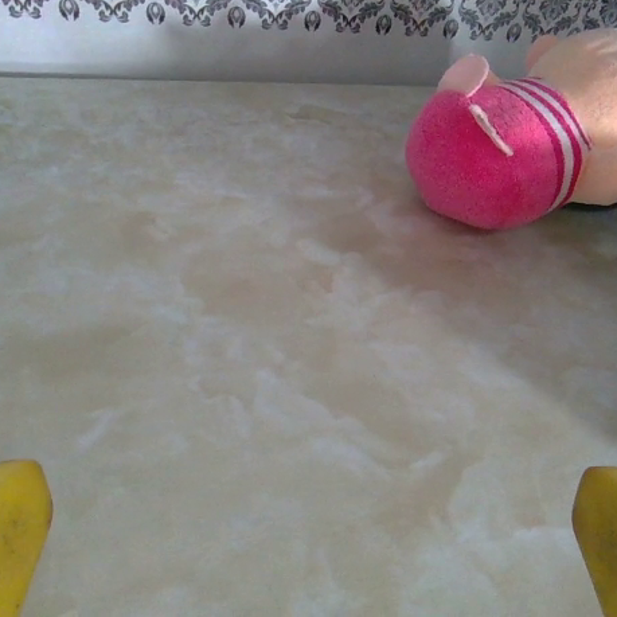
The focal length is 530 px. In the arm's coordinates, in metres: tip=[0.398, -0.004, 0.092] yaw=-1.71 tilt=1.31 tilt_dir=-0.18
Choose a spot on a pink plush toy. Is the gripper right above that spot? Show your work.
Pink plush toy: at (613, 120)
Where the gripper would land: below the picture
Error right in the picture ~ 0.158 m
Error up in the picture ~ 0.217 m
Picture right, in the arm's axes = (cos(yaw), sin(yaw)) = (cos(-1.71), sin(-1.71)) = (-0.139, -0.990)
Picture up, in the arm's axes = (-sin(yaw), cos(yaw)) = (0.990, -0.139)
Move = error right * picture right + error up * picture up = 0.158 * (-0.139, -0.990) + 0.217 * (0.990, -0.139) = (0.193, -0.187) m
New position = tip + move = (0.398, -0.004) + (0.193, -0.187) = (0.591, -0.191) m
Distance to move = sqrt(0.193**2 + (-0.187)**2) = 0.269 m
Lined up (within 0.02 m)? 0.269 >= 0.02, so no
